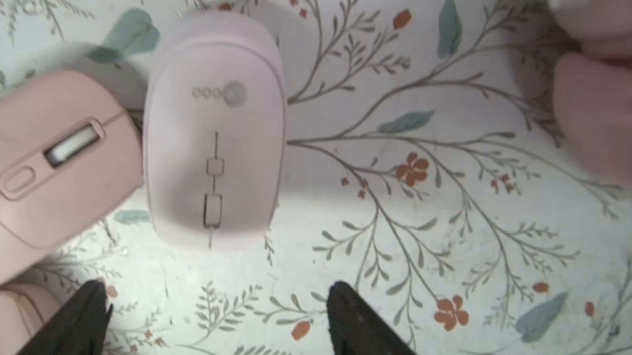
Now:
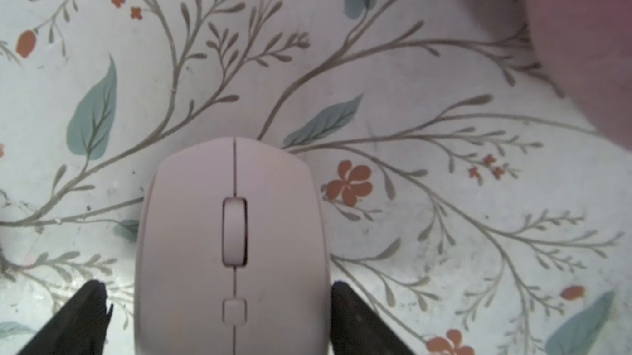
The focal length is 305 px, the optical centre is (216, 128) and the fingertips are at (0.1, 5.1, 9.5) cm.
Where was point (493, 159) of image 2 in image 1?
[508, 177]
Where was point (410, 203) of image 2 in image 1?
[449, 194]
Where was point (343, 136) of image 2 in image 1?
[416, 135]
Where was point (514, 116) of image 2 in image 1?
[526, 152]
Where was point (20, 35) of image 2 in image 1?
[220, 4]
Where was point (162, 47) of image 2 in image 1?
[313, 41]
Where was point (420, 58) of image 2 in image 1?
[476, 96]
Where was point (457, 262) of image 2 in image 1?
[470, 245]
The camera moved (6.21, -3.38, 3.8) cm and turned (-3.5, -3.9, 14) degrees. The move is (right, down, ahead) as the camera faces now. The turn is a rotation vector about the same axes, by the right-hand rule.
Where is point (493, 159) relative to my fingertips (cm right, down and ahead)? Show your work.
In image 1: (508, 177)
Lens distortion: small
With the camera's turn undone = (508, 177) rotated by (3.5, 3.9, -14) degrees = (551, 81)
Shift in y = 81 − 159 = -78 px
Pixels from centre = 81 − 128 = -47 px
Depth = (focal length × move down − pixels from centre × move ahead) ÷ shift = (305 × (-3.38) − (-47) × 3.8) ÷ (-78) = (-1030.9 − (-178.6)) ÷ (-78) = -852.3 ÷ (-78) = 10.9 cm
Right of the camera = (x − centre x) × depth ÷ focal length = (493 − 216) × 10.9 ÷ 305 = 9.9 cm
Down from the camera = (y − centre y) × depth ÷ focal length = (159 − 128) × 10.9 ÷ 305 = 1.1 cm
From the fingertips = (right, down, depth) − fingertips = (9.9, 1.1, 10.9) − (0.1, 5.1, 9.5) = (9.8, -4.0, 1.4) cm
Between the fingers? no
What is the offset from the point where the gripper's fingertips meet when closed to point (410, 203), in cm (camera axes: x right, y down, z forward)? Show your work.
In image 1: (449, 194)
Lens distortion: small
With the camera's turn undone = (449, 194) rotated by (3.5, 3.9, -14) degrees = (490, 114)
Shift in y = 114 − 203 = -89 px
Pixels from centre = 114 − 128 = -14 px
Depth = (focal length × move down − pixels from centre × move ahead) ÷ shift = (305 × (-3.38) − (-14) × 3.8) ÷ (-89) = (-1030.9 − (-53.2)) ÷ (-89) = -977.7 ÷ (-89) = 11.0 cm
Right of the camera ≈ 7.0 cm
Down from the camera ≈ 2.5 cm
From the fingertips = (right, down, depth) − fingertips = (7.0, 2.5, 11.0) − (0.1, 5.1, 9.5) = (6.9, -2.6, 1.5) cm
Between the fingers? no
